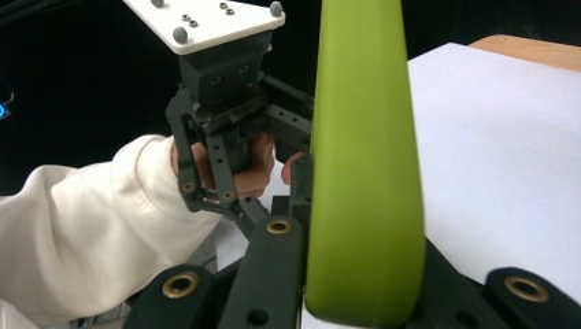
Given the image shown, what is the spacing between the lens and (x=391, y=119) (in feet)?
0.200

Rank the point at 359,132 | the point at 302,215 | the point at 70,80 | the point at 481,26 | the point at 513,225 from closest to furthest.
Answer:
the point at 359,132 → the point at 302,215 → the point at 513,225 → the point at 70,80 → the point at 481,26

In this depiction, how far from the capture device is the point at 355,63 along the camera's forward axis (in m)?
0.067

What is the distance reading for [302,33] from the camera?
3.461ft

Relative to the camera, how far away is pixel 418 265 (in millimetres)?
54

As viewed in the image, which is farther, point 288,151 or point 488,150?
point 488,150

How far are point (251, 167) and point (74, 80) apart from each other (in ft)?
2.648

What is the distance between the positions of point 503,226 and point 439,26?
4.204ft

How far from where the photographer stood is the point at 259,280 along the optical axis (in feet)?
0.200

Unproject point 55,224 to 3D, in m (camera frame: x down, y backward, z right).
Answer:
(0.053, -0.261, -0.207)

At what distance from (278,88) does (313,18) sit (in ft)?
3.153

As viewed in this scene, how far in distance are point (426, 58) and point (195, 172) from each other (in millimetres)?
518

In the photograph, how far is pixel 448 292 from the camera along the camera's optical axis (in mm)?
60

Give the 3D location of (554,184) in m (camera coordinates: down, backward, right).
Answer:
(0.019, -0.268, 0.239)

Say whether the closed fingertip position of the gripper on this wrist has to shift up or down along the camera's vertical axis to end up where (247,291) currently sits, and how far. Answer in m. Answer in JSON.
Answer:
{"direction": "down", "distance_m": 0.019}

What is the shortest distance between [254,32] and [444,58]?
471mm

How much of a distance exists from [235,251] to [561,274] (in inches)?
11.13

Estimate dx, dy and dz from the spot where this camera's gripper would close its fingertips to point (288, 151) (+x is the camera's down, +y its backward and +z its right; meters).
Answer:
(-0.016, -0.106, -0.010)

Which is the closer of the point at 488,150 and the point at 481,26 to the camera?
the point at 488,150

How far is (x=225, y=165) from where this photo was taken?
17.0cm

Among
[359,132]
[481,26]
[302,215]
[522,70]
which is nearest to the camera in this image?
[359,132]

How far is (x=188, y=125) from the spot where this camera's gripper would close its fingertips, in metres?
0.114

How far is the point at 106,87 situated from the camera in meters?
0.812

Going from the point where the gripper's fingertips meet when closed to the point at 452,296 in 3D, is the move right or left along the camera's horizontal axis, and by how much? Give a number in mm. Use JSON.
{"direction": "right", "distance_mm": 24}

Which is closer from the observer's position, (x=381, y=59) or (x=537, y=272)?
(x=381, y=59)

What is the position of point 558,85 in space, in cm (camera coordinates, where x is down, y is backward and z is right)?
(-9.7, -36.8, 33.4)

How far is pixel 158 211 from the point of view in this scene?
237 mm
